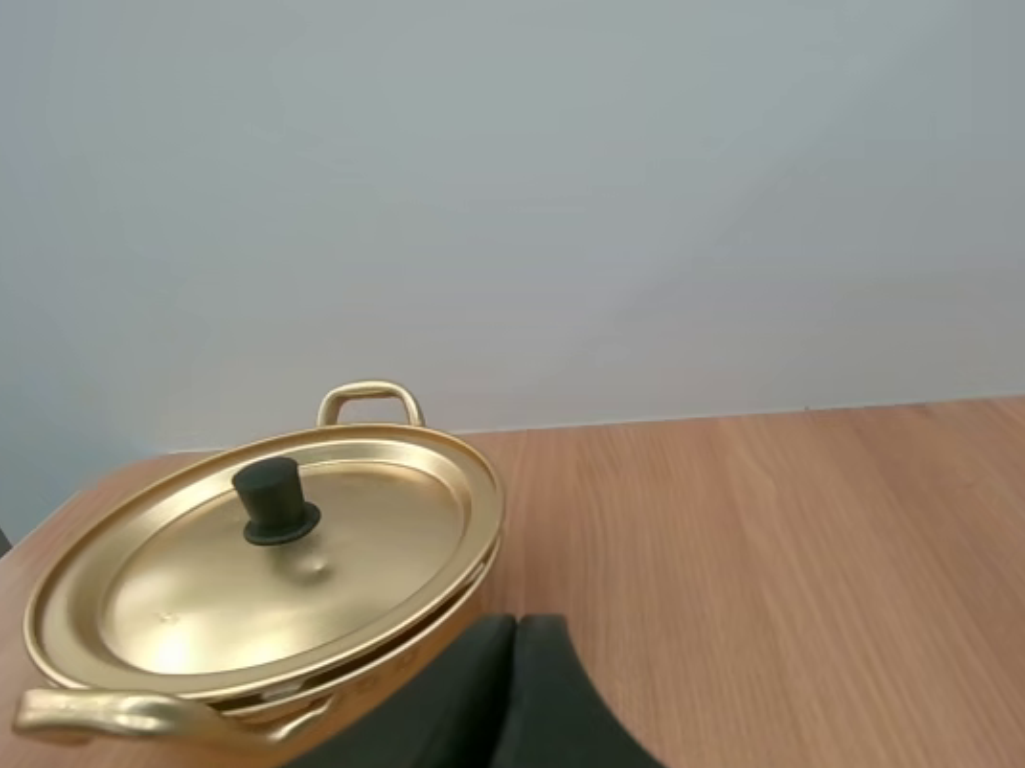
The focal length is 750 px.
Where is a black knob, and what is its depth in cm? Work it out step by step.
Pixel: (274, 498)
Opposite edges: (267, 458), (286, 542)
Size in pixels = √((286 - 267)² + (542 - 458)²) = 86 px
Real size ≈ 3.1 cm
Distance from the camera = focal length · real size / size in pixels = 750 · 3.1 / 86 = 27.0 cm
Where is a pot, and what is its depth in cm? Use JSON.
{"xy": [207, 596], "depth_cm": 25.2}
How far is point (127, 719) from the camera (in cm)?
18.0
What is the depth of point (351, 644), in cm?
22.1
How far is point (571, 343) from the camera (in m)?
0.476
